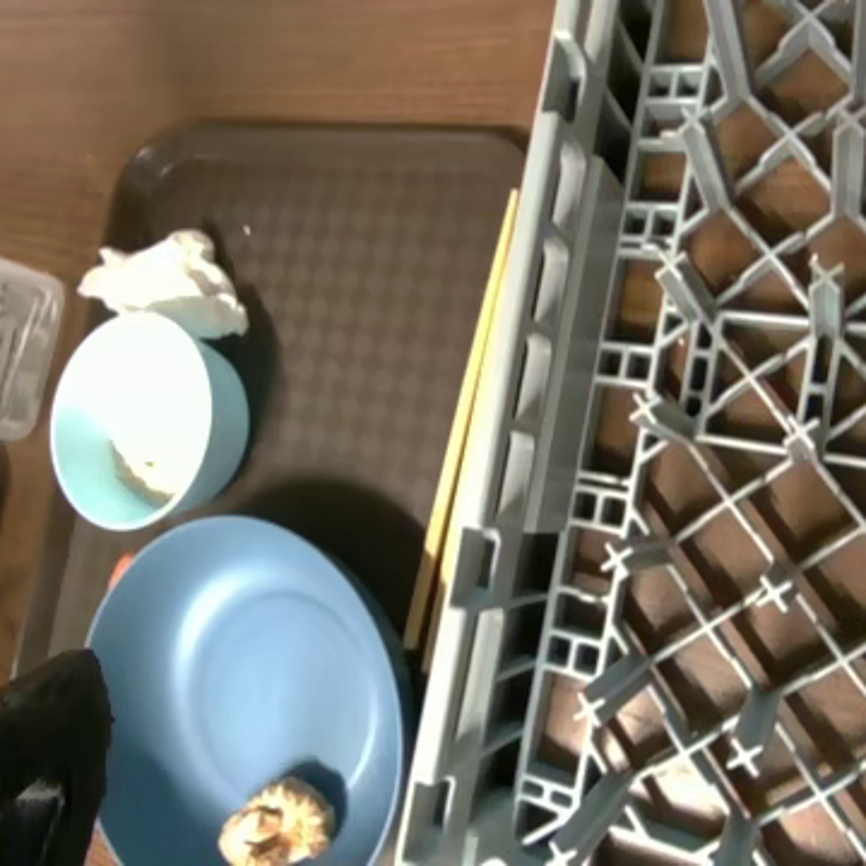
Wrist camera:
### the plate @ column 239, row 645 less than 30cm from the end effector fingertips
no

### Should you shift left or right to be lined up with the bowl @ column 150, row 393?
left

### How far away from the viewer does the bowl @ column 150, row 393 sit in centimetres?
45.9

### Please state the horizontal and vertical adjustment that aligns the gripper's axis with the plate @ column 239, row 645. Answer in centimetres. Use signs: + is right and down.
-14.8, 21.8

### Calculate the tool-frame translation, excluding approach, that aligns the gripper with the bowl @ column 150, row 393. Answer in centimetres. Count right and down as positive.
-21.0, 10.0

